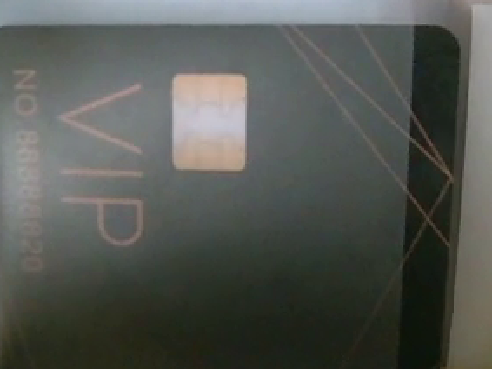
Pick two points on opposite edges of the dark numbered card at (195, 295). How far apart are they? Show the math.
Real size ~ 5.3 cm
Edges: (0, 295), (444, 295)
Size in the image = 444 - 0 = 444 px
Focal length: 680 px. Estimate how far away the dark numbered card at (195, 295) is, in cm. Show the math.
Distance = focal length * real size / size in the image = 680 * 5.3 / 444 = 8.1 cm
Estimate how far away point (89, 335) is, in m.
0.08
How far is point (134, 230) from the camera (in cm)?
8.0
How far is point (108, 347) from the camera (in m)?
0.08
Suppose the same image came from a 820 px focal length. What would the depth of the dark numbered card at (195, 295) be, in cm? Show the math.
Distance = focal length * real size / size in the image = 820 * 5.3 / 444 = 9.8 cm
